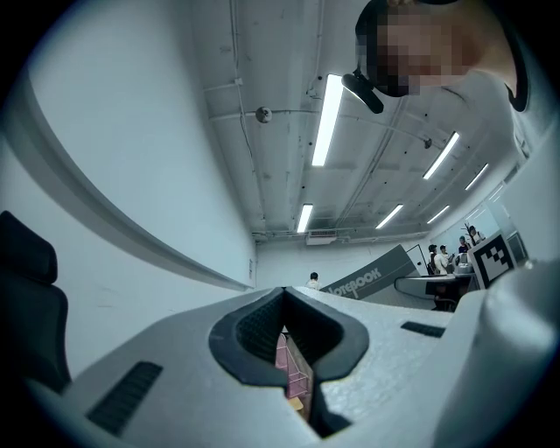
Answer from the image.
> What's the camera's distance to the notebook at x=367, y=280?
22 centimeters or so.
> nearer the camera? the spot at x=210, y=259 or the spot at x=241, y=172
The spot at x=210, y=259 is closest.
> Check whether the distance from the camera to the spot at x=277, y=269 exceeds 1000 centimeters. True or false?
false
